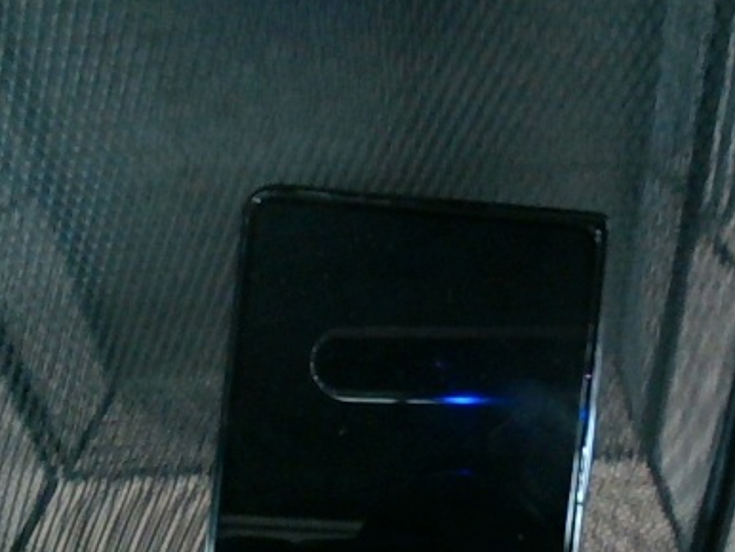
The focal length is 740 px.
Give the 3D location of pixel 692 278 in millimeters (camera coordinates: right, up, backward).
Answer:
(108, -1, -238)

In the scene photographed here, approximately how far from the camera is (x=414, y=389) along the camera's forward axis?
140 millimetres

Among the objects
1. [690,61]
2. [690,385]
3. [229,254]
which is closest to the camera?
[690,385]

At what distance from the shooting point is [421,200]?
14.1 centimetres

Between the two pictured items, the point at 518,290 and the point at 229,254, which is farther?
the point at 229,254

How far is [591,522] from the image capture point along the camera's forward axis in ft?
0.840

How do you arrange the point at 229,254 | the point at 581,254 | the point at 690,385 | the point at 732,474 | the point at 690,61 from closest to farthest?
the point at 581,254
the point at 732,474
the point at 690,385
the point at 690,61
the point at 229,254

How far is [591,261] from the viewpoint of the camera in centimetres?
13.8

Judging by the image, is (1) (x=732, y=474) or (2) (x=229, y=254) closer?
(1) (x=732, y=474)

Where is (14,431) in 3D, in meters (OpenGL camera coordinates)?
(-0.129, -0.057, -0.276)

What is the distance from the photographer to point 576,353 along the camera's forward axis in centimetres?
13.8

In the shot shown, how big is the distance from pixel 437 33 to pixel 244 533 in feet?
0.651

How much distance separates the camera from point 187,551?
0.861 ft

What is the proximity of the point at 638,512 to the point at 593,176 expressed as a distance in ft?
0.438

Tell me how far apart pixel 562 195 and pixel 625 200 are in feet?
0.086

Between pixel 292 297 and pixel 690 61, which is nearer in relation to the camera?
pixel 292 297

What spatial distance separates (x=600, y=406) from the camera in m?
0.319

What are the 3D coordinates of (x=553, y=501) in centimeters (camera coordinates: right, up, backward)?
(3.6, -4.3, -13.6)

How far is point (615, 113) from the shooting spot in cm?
28.4

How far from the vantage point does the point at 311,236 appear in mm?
141

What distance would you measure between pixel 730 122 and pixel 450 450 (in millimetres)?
134

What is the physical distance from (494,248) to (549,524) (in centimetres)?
5.4
